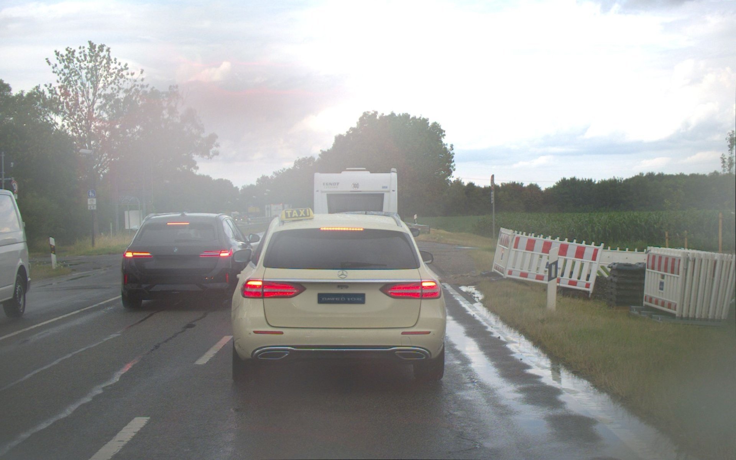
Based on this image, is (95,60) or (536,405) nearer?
(536,405)

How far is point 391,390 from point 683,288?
11021mm

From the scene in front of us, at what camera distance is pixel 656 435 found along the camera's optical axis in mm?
8751

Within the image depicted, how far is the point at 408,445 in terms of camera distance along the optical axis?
28.1ft

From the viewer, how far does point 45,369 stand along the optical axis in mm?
12566

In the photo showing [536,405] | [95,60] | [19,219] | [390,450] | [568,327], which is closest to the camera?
[390,450]

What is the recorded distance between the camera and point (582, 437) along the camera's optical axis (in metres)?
8.83

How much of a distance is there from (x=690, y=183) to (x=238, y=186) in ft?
77.3

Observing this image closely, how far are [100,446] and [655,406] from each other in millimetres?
4055

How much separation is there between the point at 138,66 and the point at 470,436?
7249 centimetres

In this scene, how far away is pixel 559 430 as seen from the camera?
9.25m

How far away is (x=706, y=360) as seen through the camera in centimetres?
1329

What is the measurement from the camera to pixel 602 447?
852cm

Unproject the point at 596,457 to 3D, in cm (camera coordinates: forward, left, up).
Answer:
(813, -143, -143)

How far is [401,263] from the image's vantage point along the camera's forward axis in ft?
34.3

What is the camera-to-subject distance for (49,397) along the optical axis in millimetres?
10863

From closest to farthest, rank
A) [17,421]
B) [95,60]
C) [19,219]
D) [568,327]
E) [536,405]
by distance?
[17,421], [536,405], [568,327], [19,219], [95,60]

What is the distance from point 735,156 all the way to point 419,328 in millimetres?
25324

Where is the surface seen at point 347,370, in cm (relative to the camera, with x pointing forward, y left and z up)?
(1049, 15, -115)

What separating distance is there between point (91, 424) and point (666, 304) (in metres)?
14.0

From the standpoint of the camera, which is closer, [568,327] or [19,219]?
[568,327]

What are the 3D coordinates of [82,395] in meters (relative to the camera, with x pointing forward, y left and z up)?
(10.71, 2.31, -1.38)

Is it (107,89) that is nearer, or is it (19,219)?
(19,219)
